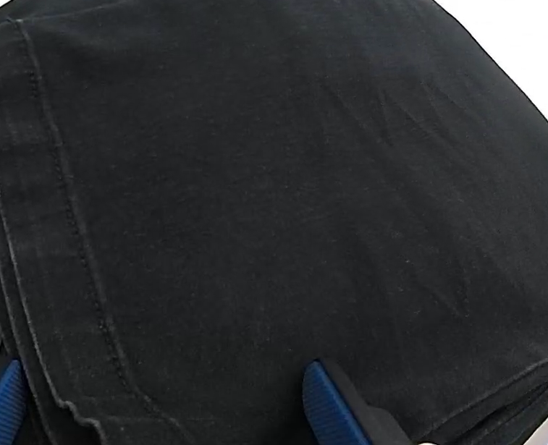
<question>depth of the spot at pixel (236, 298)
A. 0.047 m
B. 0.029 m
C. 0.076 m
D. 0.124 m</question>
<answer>D.</answer>
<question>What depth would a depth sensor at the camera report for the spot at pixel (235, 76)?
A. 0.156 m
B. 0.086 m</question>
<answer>A.</answer>
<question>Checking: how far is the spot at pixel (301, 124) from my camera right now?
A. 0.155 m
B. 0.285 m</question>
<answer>A.</answer>
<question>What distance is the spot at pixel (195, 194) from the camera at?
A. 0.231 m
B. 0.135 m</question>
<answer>B.</answer>
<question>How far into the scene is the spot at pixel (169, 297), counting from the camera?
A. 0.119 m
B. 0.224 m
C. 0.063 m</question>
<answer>A.</answer>
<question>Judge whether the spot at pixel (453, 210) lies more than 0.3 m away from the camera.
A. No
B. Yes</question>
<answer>A.</answer>
